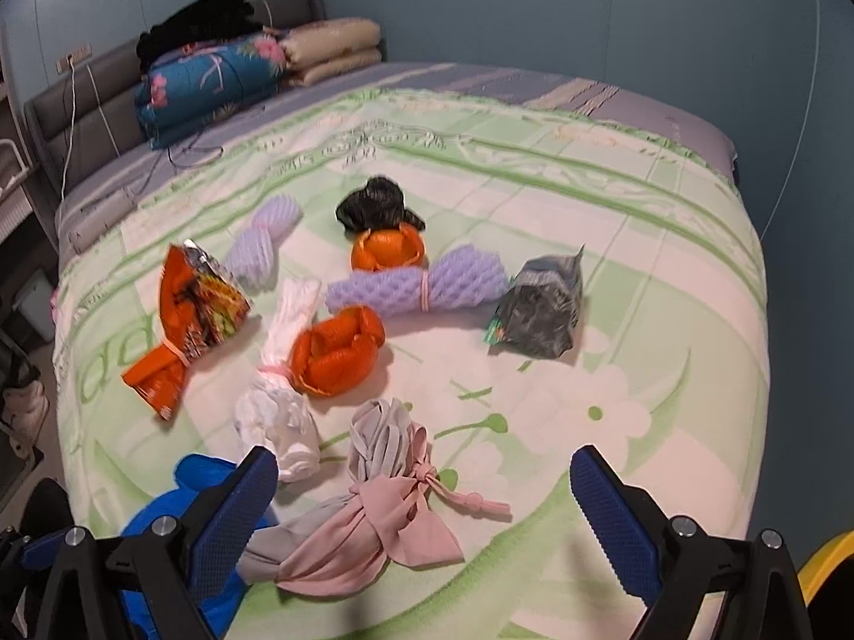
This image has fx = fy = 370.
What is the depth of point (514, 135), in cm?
49.6
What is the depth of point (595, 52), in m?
1.004
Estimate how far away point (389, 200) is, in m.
0.311
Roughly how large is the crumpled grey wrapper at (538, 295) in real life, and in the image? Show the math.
Real size ≈ 6.6 cm
Opposite edges: (526, 356), (547, 255)
Apparent size = √((547 - 526)² + (356 - 255)²) = 103 px
